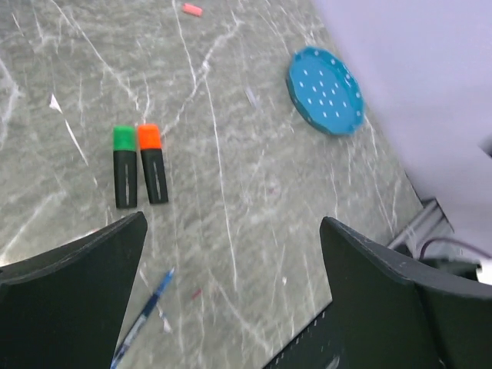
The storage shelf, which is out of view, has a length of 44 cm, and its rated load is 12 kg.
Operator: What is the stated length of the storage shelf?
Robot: The stated length of the storage shelf is 44 cm.
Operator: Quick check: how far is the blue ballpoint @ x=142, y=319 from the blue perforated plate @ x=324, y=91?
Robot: The vector from the blue ballpoint @ x=142, y=319 to the blue perforated plate @ x=324, y=91 has a length of 52.1 cm.
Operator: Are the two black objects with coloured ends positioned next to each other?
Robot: Yes, the two black objects are side by side.
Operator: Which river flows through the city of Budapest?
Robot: The Danube flows through Budapest.
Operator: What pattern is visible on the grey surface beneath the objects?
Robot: Pale, marble-like veins
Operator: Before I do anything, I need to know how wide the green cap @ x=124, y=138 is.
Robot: In reality, the green cap @ x=124, y=138 is 2.6 cm wide.
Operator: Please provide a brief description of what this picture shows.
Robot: The picture shows a grey surface viewed past two dark gripper fingers, with several small coloured objects and a round blue item resting on it.
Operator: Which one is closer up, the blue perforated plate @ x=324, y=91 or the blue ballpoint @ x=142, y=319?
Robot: Between the blue ballpoint @ x=142, y=319 and the blue perforated plate @ x=324, y=91, the nearer to the camera turns out to be the blue ballpoint.
